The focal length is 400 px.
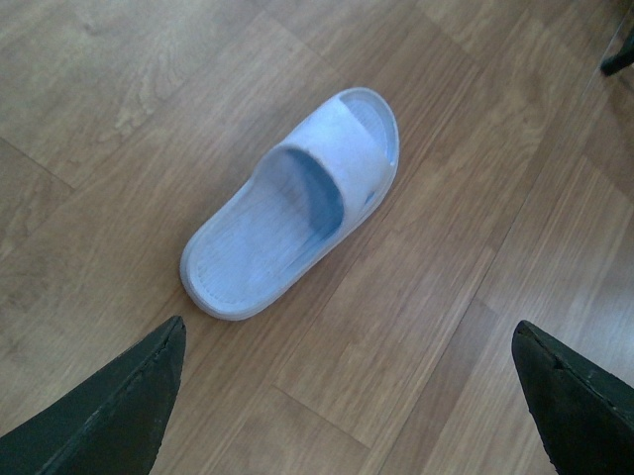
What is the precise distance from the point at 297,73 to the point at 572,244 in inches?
14.02

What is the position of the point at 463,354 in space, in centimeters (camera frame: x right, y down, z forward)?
(14.0, 10.8, 37.6)

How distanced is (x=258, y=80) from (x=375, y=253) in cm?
18.9

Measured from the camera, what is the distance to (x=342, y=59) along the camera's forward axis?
0.385 meters

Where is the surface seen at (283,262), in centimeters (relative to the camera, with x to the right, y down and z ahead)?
(-2.7, 1.7, 32.0)

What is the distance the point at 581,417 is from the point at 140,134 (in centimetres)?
32.9

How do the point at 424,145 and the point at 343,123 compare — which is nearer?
the point at 343,123

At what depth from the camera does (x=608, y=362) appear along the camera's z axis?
0.436m

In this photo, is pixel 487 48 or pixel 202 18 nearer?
pixel 202 18

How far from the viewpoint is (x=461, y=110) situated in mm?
420

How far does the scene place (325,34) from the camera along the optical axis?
384 mm

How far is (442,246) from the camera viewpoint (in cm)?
38.6

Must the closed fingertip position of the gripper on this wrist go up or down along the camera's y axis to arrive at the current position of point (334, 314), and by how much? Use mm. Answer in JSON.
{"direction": "down", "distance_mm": 40}

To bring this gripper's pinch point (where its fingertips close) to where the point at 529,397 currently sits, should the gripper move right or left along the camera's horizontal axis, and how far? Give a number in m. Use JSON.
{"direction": "right", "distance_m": 0.042}

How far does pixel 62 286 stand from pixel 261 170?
0.167 m

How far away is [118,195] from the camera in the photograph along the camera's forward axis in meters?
0.303

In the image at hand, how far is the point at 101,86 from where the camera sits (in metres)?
0.309

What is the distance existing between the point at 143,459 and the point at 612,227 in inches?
21.95

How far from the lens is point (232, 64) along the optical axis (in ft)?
1.139

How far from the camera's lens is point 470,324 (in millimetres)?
384

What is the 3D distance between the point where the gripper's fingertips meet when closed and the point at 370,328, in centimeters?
25.9

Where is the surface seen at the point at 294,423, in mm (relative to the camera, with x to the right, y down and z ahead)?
(-18, 146, 317)

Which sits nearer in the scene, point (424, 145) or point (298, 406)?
point (298, 406)

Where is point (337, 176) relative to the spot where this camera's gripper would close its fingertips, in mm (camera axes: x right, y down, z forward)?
(7, -71, 194)

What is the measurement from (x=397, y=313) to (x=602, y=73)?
44.1cm
